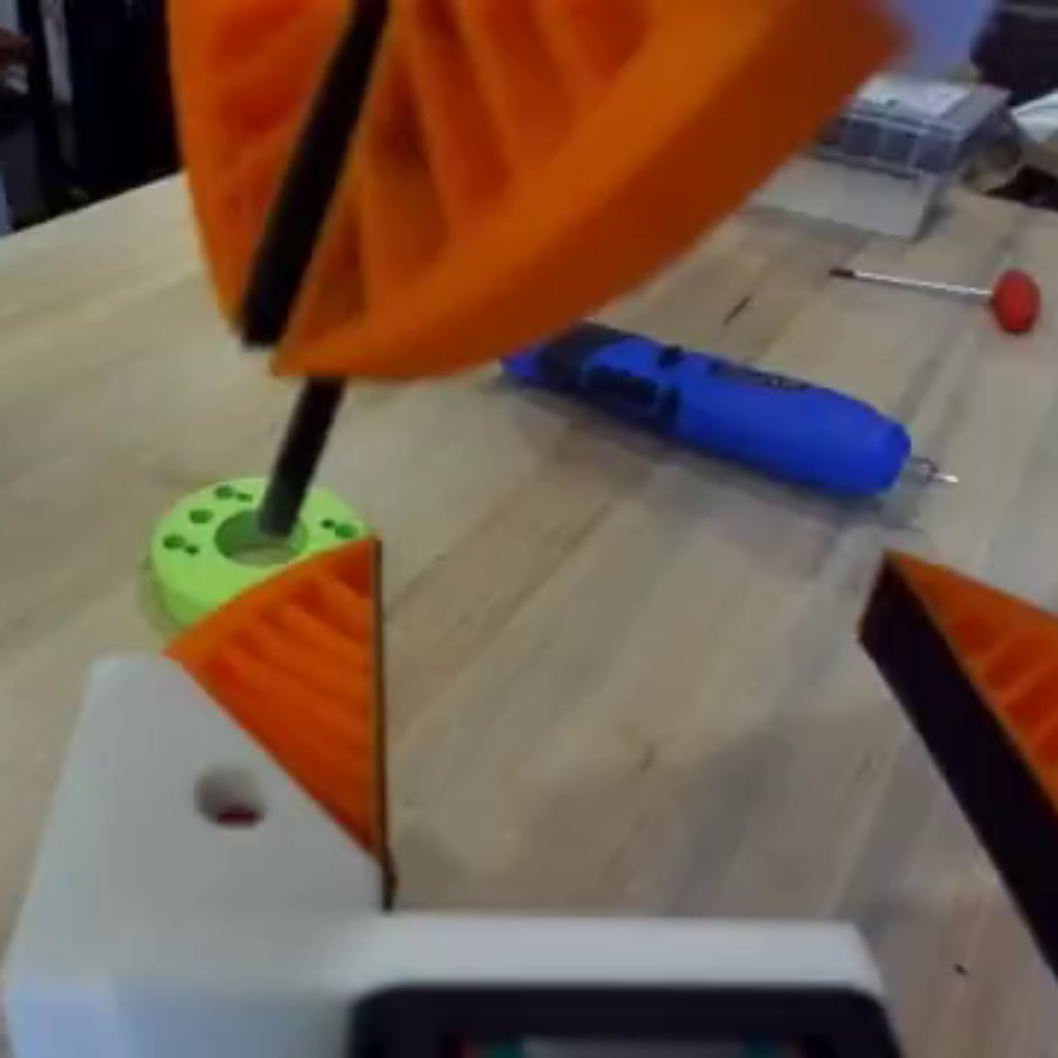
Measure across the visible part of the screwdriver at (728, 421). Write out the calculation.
Real size ≈ 4.1 cm
Endpoints: (719, 454), (744, 369)
Apparent size = √((744 − 719)² + (454 − 369)²) = 89 px
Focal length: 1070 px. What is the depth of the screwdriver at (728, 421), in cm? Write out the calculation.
Distance = focal length × real size / apparent size = 1070 × 4.1 / 89 = 49.3 cm
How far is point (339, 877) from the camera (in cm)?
12.9
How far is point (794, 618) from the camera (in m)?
0.437
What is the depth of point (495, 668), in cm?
40.6
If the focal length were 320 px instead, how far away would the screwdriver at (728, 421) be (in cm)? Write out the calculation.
Distance = focal length × real size / apparent size = 320 × 4.1 / 89 = 14.7 cm
